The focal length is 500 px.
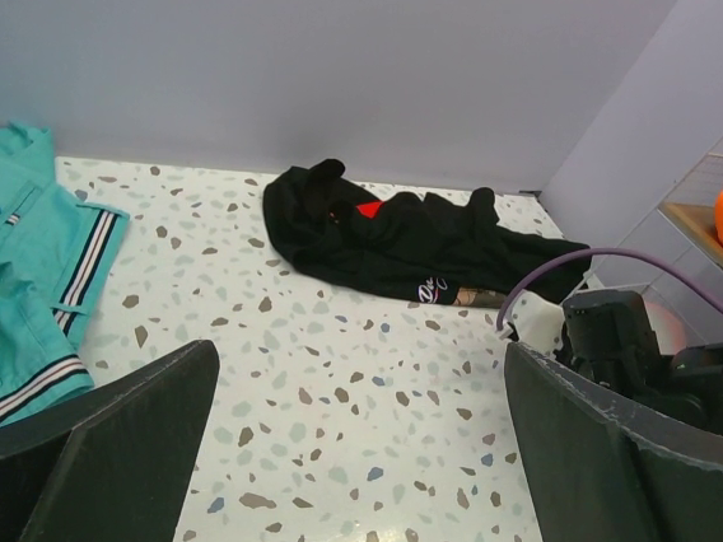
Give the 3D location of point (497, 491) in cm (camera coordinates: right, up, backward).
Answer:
(14.2, -23.1, -50.9)

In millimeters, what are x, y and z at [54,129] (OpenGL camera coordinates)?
(-385, 178, -638)

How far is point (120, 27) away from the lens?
1.894ft

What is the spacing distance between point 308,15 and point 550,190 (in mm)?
640

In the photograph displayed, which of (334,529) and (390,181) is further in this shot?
(390,181)

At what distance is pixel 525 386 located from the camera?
126 mm

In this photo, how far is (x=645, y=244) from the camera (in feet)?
2.78

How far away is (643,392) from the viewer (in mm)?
412

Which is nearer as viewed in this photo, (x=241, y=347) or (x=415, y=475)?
(x=415, y=475)

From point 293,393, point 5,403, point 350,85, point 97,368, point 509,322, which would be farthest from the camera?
point 350,85

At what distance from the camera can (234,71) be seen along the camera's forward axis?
654mm

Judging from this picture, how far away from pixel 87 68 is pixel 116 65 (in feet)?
0.10

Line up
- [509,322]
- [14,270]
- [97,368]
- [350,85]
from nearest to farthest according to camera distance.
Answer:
[14,270]
[97,368]
[509,322]
[350,85]

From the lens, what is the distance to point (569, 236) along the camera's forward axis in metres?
0.99

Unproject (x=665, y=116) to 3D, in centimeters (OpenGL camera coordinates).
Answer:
(52.1, 26.5, -81.8)

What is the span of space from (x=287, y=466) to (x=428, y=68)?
58.4 centimetres

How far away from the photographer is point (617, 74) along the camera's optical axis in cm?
87.1

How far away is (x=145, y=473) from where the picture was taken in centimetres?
10.5

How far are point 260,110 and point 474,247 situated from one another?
0.36 meters

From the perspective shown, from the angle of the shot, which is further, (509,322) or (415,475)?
(509,322)

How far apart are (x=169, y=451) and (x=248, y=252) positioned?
526 mm

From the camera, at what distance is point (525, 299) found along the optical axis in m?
0.56

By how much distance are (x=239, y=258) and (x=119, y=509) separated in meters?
0.54
